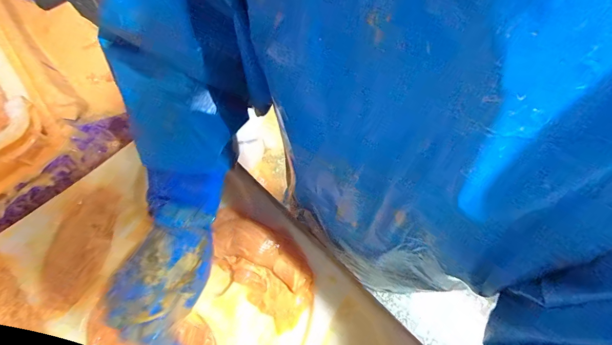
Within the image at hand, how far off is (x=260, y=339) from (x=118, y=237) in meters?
0.222

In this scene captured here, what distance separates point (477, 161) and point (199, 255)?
266 millimetres

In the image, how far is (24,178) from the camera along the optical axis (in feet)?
1.415

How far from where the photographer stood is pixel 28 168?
1.395 ft

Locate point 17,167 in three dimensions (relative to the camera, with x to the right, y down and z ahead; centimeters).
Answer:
(-37.9, -0.6, 41.4)

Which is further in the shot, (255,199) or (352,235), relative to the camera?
(255,199)

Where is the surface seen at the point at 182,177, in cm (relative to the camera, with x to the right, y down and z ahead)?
(-12.4, 0.5, 31.6)

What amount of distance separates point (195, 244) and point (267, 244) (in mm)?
87

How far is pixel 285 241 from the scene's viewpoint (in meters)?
0.375

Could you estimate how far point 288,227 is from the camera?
0.385 metres

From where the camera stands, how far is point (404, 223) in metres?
0.231

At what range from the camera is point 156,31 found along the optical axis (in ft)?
0.897

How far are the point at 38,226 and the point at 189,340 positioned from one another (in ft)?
0.824

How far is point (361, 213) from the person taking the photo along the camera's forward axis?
10.13 inches

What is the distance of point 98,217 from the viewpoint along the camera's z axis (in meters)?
0.414

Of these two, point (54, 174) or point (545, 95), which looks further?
point (54, 174)

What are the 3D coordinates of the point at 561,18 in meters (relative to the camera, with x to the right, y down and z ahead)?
(0.087, -0.052, 0.107)

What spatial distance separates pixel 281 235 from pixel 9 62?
0.494 metres

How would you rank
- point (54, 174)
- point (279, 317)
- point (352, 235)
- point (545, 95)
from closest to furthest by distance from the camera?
1. point (545, 95)
2. point (352, 235)
3. point (279, 317)
4. point (54, 174)

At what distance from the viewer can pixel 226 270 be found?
0.385m

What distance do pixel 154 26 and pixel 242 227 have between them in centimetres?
22.8

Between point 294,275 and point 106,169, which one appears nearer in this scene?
point 294,275

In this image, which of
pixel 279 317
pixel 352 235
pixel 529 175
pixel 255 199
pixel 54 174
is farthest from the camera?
pixel 54 174
